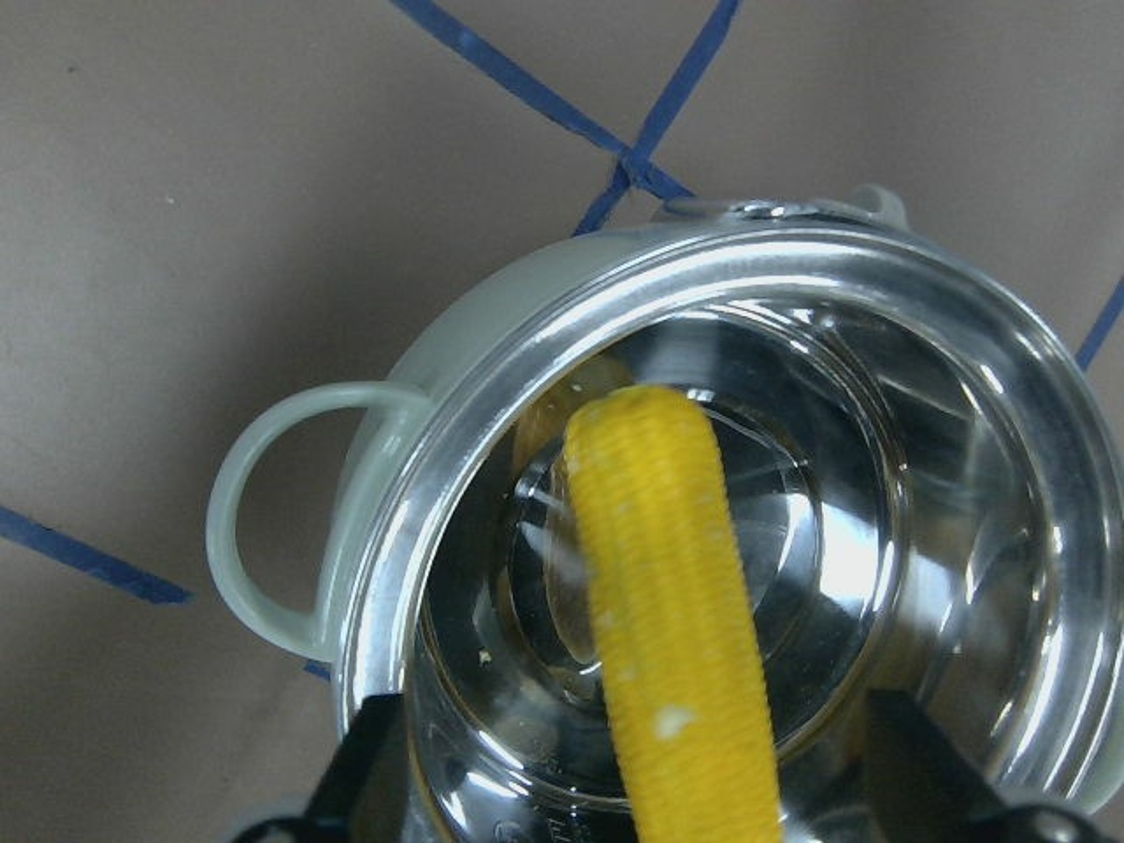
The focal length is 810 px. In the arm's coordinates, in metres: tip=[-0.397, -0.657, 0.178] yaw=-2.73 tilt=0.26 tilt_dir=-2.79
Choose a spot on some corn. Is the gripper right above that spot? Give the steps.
Corn: at (670, 598)
Spot straight below the gripper: (506, 538)
Error right in the image ≈ 0.032 m
Error up in the image ≈ 0.000 m
Image right, in the arm's axes = (cos(yaw), sin(yaw)) = (cos(-2.73), sin(-2.73)) = (-0.916, -0.400)
Image up, in the arm's axes = (-sin(yaw), cos(yaw)) = (0.400, -0.916)
Move = error right × image right + error up × image up = 0.032 × (-0.916, -0.400) + 0.000 × (0.400, -0.916) = (-0.029, -0.013) m
Target = tip + move = (-0.397, -0.657) + (-0.029, -0.013) = (-0.426, -0.670) m
Length of the move = √((-0.029)² + (-0.013)²) = 0.032 m
Lined up (within 0.02 m)? 0.032 ≥ 0.02, so no
